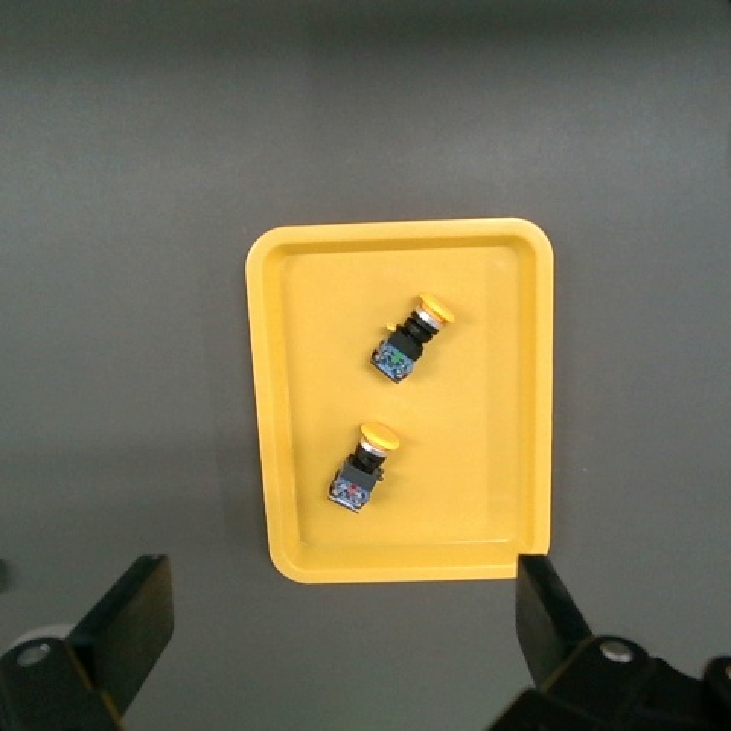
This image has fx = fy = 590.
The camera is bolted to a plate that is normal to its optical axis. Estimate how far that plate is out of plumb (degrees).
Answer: 79°.
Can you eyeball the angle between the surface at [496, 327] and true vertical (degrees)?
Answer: 90°.
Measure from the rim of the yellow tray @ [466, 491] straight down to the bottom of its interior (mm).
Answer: 27 mm.
